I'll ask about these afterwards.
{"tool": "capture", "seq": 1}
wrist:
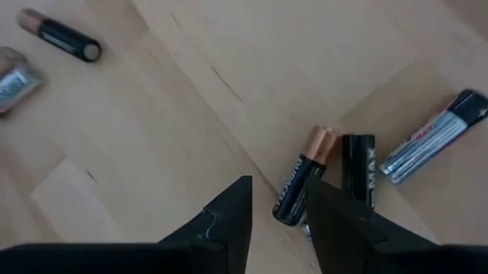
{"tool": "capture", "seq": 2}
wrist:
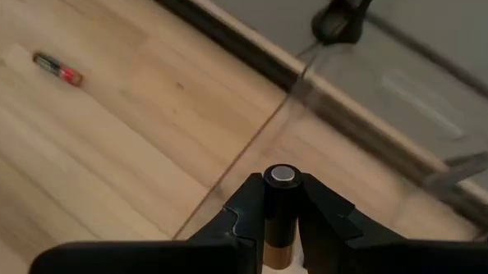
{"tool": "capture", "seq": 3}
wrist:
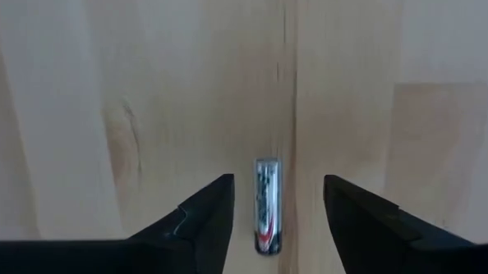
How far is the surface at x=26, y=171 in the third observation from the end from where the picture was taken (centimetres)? 17.8
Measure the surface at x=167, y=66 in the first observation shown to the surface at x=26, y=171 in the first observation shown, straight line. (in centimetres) 12.1
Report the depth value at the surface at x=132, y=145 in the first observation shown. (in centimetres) 15.6
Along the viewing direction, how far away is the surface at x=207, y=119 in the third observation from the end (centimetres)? 14.3
